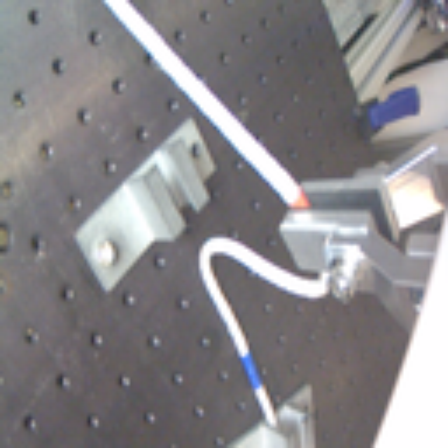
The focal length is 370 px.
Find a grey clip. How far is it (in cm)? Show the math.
Position in the image: (152, 215)
Edges: (92, 268), (208, 151)
Size in pixels = √((208 - 92)² + (268 - 151)²) = 165 px
Real size ≈ 8.9 cm
Depth = focal length · real size / size in pixels = 370 · 8.9 / 165 = 20.0 cm
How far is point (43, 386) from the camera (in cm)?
17.4
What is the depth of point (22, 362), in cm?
16.8
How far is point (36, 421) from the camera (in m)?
0.171
